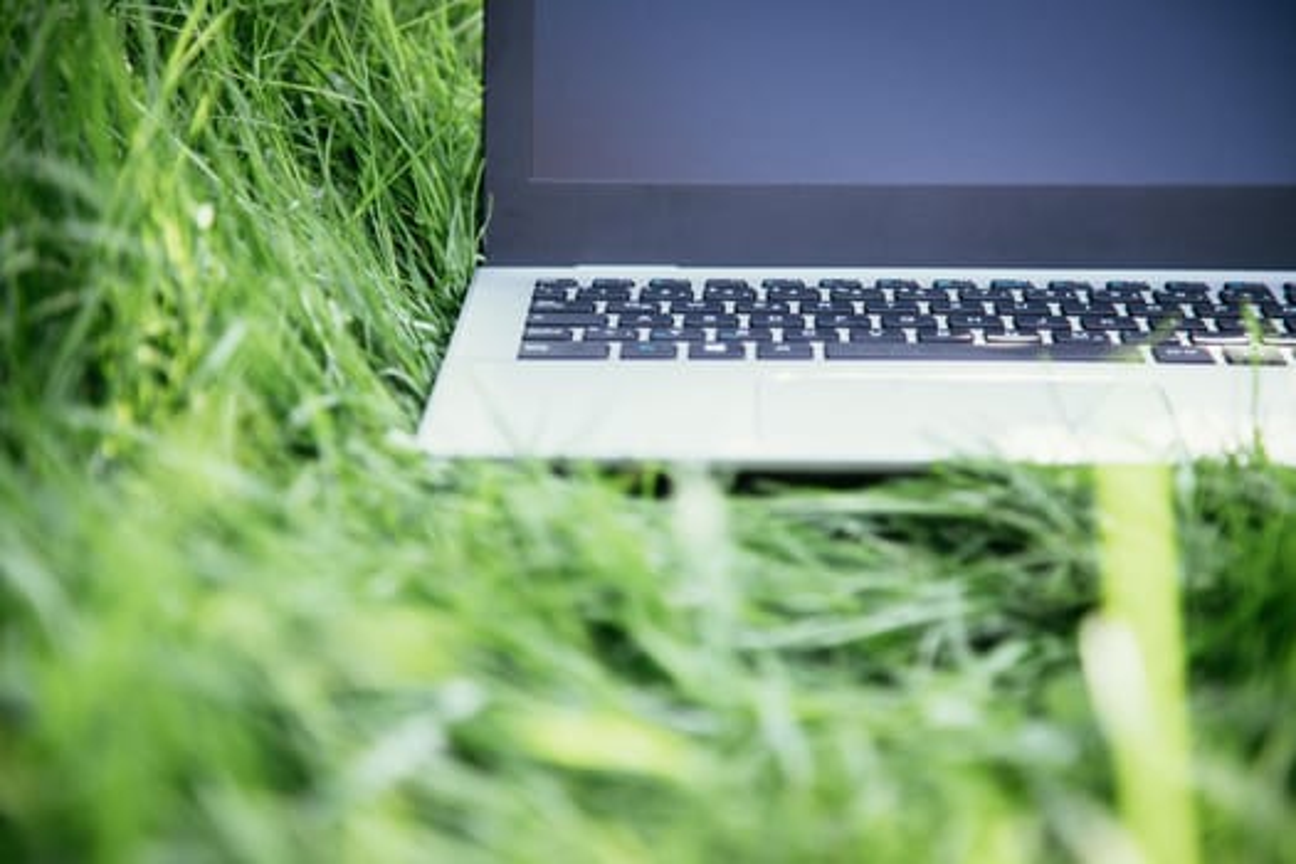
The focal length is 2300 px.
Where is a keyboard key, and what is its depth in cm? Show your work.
Position in the image: (564, 351)
Edges: (519, 351), (610, 351)
Apparent size = 610 - 519 = 91 px
Real size ~ 2.6 cm
Depth = focal length * real size / apparent size = 2300 * 2.6 / 91 = 65.7 cm
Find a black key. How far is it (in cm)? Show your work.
Position in the image: (981, 351)
Edges: (825, 351), (1141, 356)
Apparent size = sqrt((1141 - 825)**2 + (356 - 351)**2) = 316 px
Real size ~ 9.0 cm
Depth = focal length * real size / apparent size = 2300 * 9.0 / 316 = 65.5 cm
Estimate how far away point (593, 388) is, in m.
0.636
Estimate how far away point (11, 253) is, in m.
0.555
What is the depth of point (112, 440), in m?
0.552
